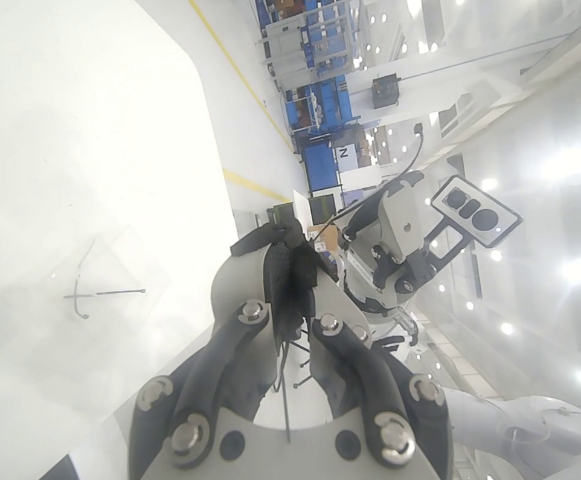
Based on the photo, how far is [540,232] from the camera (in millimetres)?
3996

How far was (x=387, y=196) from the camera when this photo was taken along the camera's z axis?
0.151 m

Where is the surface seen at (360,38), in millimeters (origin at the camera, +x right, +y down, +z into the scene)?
(1340, -3763, 5243)

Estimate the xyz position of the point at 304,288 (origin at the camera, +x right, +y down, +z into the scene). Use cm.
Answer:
(0.6, 1.9, 10.3)

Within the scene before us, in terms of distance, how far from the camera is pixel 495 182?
4.865 meters

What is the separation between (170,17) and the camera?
6.542ft

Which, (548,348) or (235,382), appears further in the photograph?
(548,348)

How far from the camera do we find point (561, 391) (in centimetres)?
366.1

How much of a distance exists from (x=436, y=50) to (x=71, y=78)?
20.131 ft

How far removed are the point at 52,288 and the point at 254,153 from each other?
3.321 meters

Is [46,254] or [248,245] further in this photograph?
[46,254]

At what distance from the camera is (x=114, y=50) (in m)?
0.421

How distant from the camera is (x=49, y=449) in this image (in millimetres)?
234

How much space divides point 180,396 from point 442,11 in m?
7.009

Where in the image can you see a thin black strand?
(285, 402)

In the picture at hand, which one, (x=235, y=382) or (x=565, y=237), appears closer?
(x=235, y=382)

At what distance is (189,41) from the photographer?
2238 mm

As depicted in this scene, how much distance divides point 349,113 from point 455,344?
17.721 feet
